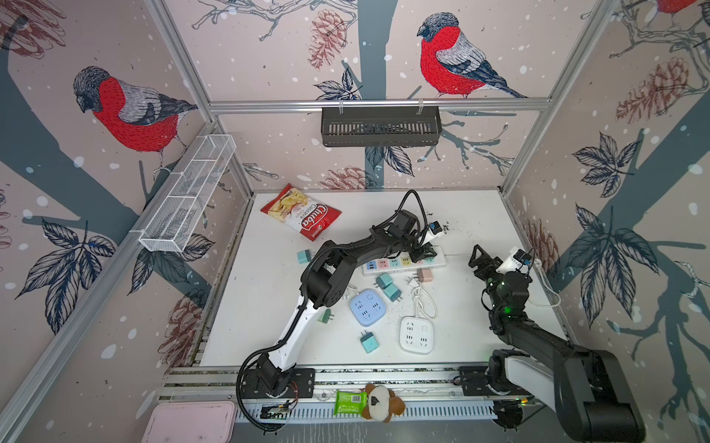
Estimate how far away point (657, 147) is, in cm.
58.5
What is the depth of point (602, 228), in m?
0.737
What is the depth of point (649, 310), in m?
0.617
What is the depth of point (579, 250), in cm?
82.6
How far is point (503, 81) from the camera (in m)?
0.911
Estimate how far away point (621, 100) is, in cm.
67.5
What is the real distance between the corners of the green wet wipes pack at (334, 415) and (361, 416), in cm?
7.3
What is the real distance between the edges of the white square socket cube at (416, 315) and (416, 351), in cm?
10.0
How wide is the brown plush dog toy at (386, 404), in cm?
10.0
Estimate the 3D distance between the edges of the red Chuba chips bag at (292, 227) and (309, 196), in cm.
15.5
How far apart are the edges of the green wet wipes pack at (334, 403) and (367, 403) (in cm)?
8.5
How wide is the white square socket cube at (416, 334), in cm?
10.4
